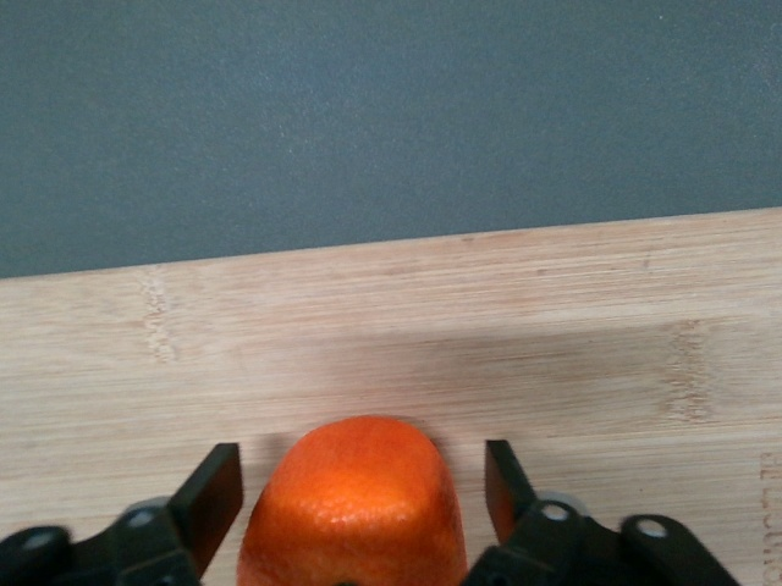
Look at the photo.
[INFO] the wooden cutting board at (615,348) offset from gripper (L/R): Right: 8.7 centimeters
